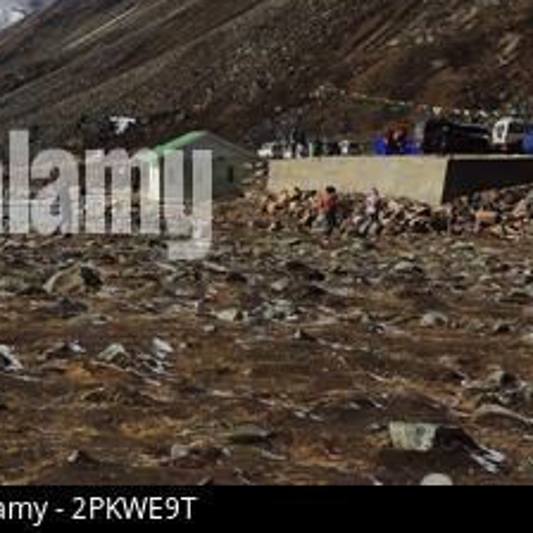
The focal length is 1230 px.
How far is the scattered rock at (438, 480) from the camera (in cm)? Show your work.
Edges: (419, 480), (453, 480)
Real size ≈ 27.5 cm
Size in the image = 453 - 419 = 34 px
Distance = focal length × real size / size in the image = 1230 × 27.5 / 34 = 994.9 cm
